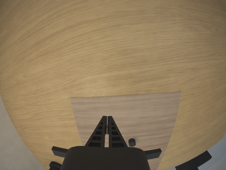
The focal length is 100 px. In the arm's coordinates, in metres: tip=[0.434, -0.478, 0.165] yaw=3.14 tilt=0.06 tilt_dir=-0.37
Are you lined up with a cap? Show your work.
Cap: at (132, 142)
Where the gripper would land: (109, 100)
Error right in the picture ≈ 0.063 m
Error up in the picture ≈ -0.119 m
Picture right, in the arm's axes = (cos(yaw), sin(yaw)) = (cos(3.14), sin(3.14)) = (-1.000, 0.002)
Picture up, in the arm's axes = (-sin(yaw), cos(yaw)) = (-0.002, -1.000)
Move = error right * picture right + error up * picture up = 0.063 * (-1.000, 0.002) + (-0.119) * (-0.002, -1.000) = (-0.063, 0.119) m
New position = tip + move = (0.434, -0.478) + (-0.063, 0.119) = (0.371, -0.359) m
Distance to move = sqrt((-0.063)^2 + 0.119^2) = 0.135 m
Lined up (within 0.02 m)? 0.135 >= 0.02, so no
